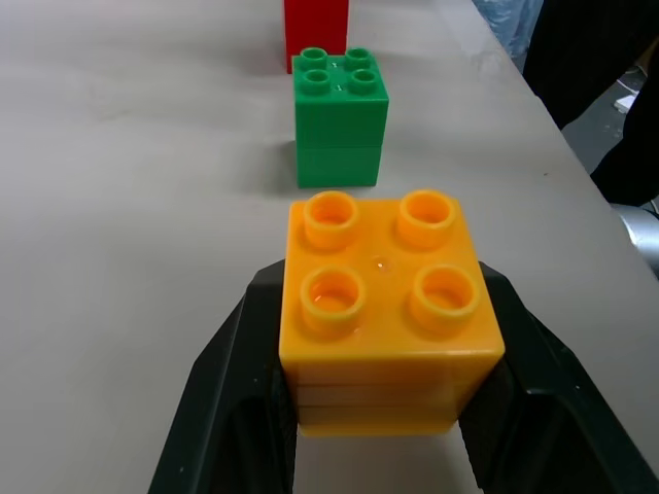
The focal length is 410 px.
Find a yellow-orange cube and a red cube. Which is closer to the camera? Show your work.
Yellow-orange cube: at (388, 314), depth ≈ 6.4 cm
Red cube: at (316, 31), depth ≈ 19.4 cm
Depths: 6.4 < 19.4
Closer: yellow-orange cube
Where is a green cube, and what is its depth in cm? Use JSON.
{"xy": [340, 117], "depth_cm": 13.6}
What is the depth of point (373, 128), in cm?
14.0
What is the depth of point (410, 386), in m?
0.066
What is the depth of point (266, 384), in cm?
5.9
